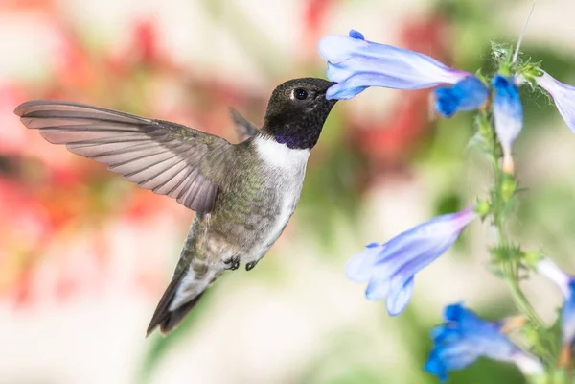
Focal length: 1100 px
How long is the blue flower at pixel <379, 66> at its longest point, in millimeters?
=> 27 millimeters
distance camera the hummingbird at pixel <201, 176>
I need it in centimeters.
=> 23.5 centimeters
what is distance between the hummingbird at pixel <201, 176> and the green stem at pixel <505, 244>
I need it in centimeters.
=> 7.1 centimeters
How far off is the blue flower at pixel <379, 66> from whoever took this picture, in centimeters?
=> 19.7 centimeters
